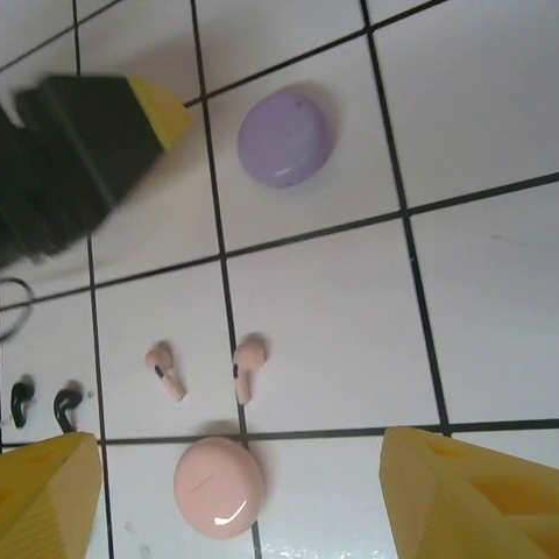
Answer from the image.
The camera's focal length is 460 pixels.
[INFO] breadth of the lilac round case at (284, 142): 1.9 inches.
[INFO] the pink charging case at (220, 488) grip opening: 1.9 inches.
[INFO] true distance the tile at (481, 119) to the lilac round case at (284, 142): 3.6 inches.
